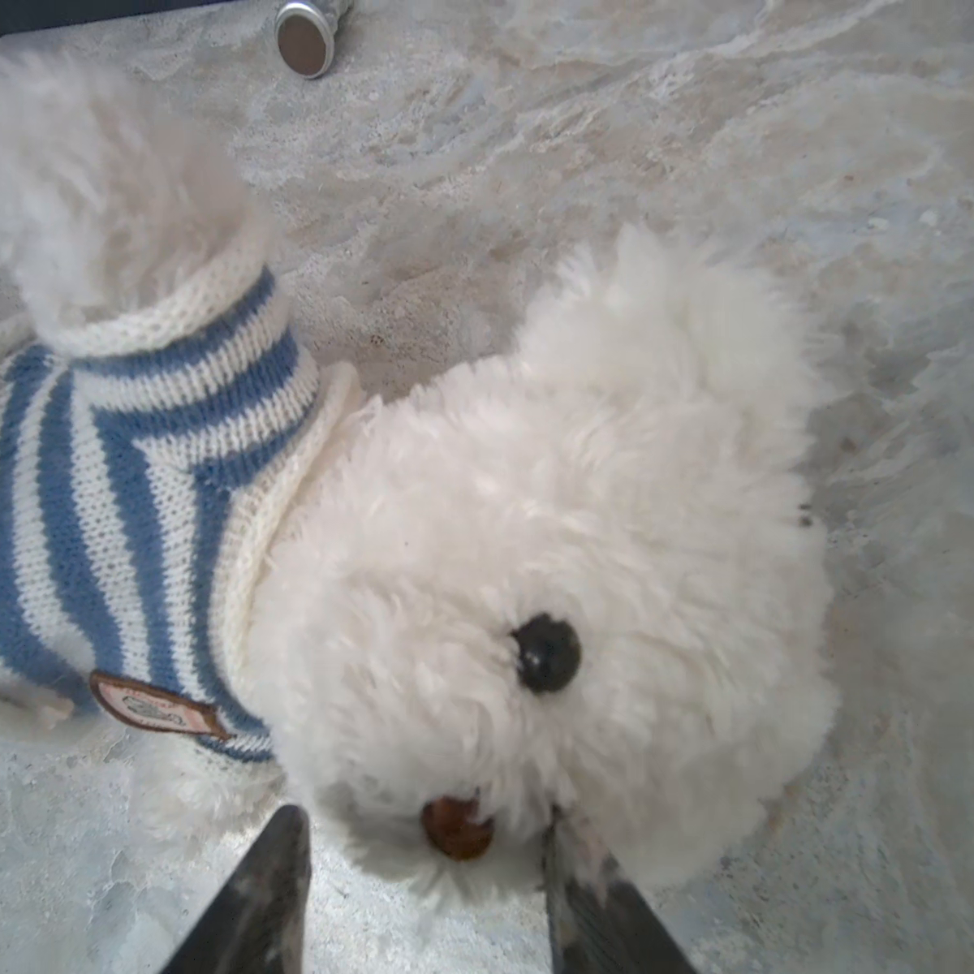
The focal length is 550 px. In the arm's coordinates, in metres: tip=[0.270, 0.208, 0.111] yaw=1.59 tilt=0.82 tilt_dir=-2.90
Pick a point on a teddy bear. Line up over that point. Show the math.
Teddy bear: at (446, 614)
Spot straight below the gripper: (409, 838)
Error right in the image: about 0.008 m
Error up in the image: about 0.034 m
Image right, in the arm's axes = (cos(yaw), sin(yaw)) = (cos(1.59), sin(1.59)) = (-0.019, 1.000)
Image up, in the arm's axes = (-sin(yaw), cos(yaw)) = (-1.000, -0.019)
Move = error right * image right + error up * image up = 0.008 * (-0.019, 1.000) + 0.034 * (-1.000, -0.019) = (-0.034, 0.007) m
New position = tip + move = (0.270, 0.208) + (-0.034, 0.007) = (0.236, 0.215) m
Length of the move = sqrt((-0.034)^2 + 0.007^2) = 0.035 m
Lined up before moving (within 0.02 m)? 0.035 >= 0.02, so no
